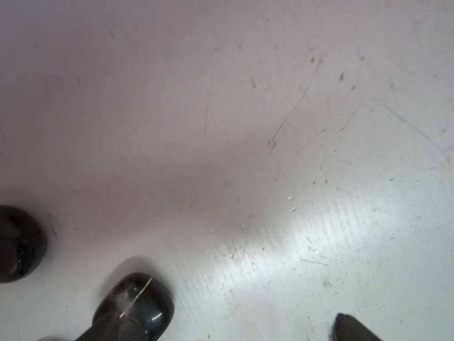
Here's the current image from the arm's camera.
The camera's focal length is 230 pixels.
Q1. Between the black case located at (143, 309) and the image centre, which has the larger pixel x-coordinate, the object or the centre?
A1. the centre

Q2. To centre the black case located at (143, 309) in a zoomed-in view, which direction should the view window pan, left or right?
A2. left

